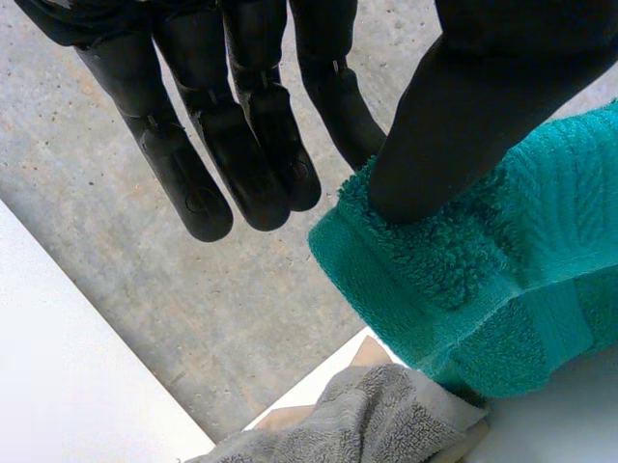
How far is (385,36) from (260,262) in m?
0.429

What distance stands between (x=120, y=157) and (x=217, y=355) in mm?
359

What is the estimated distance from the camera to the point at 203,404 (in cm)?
62.8

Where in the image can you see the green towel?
[502, 261]

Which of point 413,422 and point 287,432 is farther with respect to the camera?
point 287,432

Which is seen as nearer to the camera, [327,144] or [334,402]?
[334,402]

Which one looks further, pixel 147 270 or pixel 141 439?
pixel 147 270

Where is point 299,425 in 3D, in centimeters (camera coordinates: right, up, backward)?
(-0.9, -16.9, -33.4)

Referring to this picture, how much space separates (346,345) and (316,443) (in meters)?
0.350

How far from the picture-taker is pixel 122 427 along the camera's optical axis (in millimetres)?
497

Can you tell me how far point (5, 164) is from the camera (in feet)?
1.960

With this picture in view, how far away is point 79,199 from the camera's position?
1.989ft

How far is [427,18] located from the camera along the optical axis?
626 mm

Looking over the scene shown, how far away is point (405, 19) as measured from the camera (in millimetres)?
625

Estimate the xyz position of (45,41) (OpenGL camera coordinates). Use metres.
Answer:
(-0.418, 0.306, -0.595)

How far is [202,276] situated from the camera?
2.038 feet

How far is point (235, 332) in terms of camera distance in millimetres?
627

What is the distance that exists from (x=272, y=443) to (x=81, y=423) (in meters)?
0.296
